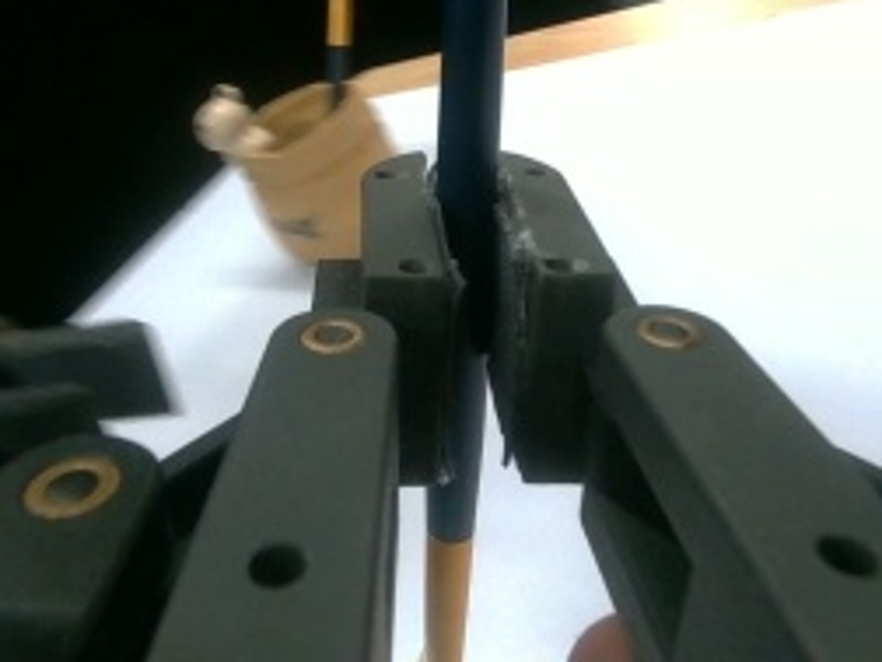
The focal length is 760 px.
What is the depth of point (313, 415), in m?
0.063
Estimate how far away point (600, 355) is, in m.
0.075
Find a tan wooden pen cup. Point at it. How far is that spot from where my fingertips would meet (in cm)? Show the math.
Where the fingertips would meet: at (461, 285), depth ~ 11.2 cm
Tan wooden pen cup: at (316, 159), depth ~ 36.1 cm
Ahead = object depth - fingertip depth = 36.1 - 11.2 = 24.9 cm
Right of the fingertips ~ -4.9 cm
Down from the fingertips ~ -4.5 cm
Distance = sqrt(ahead**2 + right**2 + down**2) = sqrt(24.9**2 + (-4.9)**2 + (-4.5)**2) = 25.8 cm
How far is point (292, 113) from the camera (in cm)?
41.2
